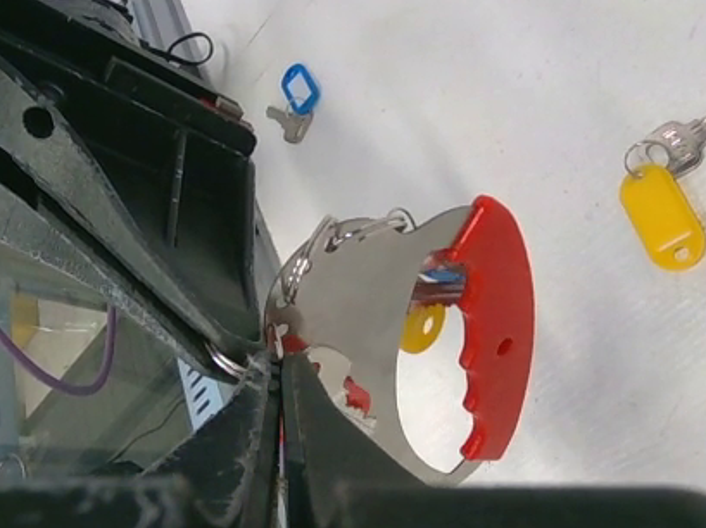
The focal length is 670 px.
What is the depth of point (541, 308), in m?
0.30
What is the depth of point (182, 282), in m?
0.16
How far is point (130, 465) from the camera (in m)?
0.56
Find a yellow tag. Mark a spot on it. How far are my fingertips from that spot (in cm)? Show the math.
Where the fingertips would meet: at (282, 364), depth ≈ 14.9 cm
Yellow tag: at (663, 220), depth ≈ 26.7 cm
Ahead = object depth − fingertip depth = 26.7 − 14.9 = 11.8 cm
Right of the fingertips ≈ 15.2 cm
Down from the fingertips ≈ -4.3 cm
Straight-line distance = √(ahead² + right² + down²) = √(11.8² + 15.2² + (-4.3)²) = 19.7 cm
